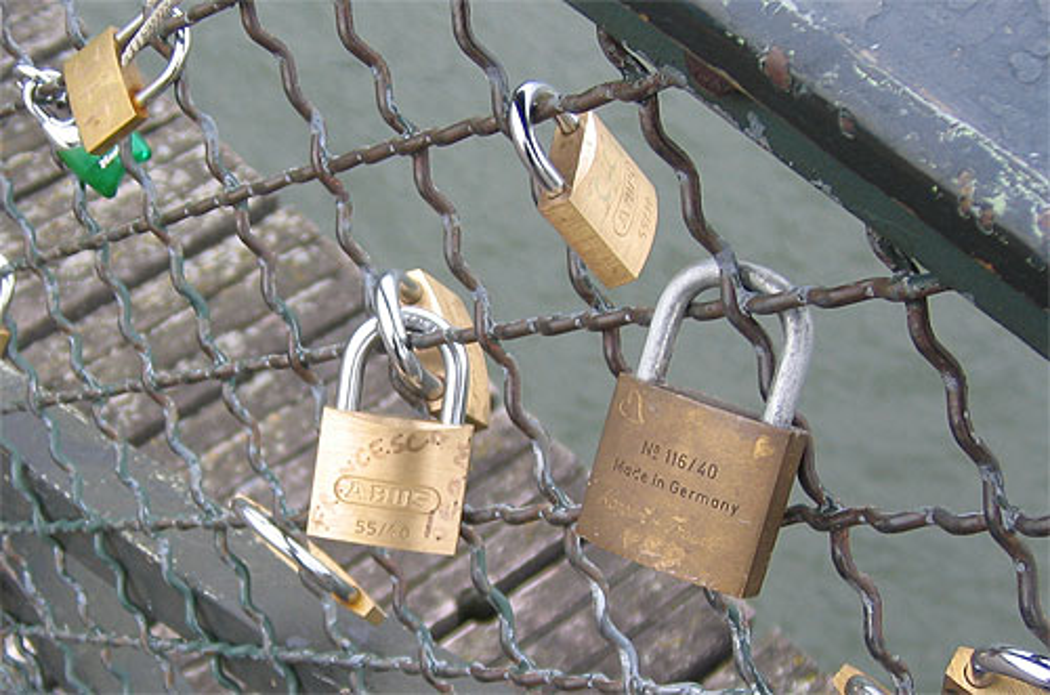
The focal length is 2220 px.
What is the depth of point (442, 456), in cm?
56.4
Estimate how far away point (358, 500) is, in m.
0.573
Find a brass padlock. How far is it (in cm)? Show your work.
Location: (698, 458)
Endpoints: (673, 572), (744, 265)
Size in the image = √((744 - 673)² + (572 - 265)²) = 315 px
Actual size ≈ 6.8 cm
Distance from the camera = focal length · actual size / size in the image = 2220 · 6.8 / 315 = 47.9 cm
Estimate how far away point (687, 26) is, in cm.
43.3
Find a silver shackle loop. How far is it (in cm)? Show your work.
Location: (757, 282)
Endpoints: (658, 303), (807, 364)
Size in the image = √((807 - 658)² + (364 - 303)²) = 161 px
Actual size ≈ 3.5 cm
Distance from the camera = focal length · actual size / size in the image = 2220 · 3.5 / 161 = 48.3 cm
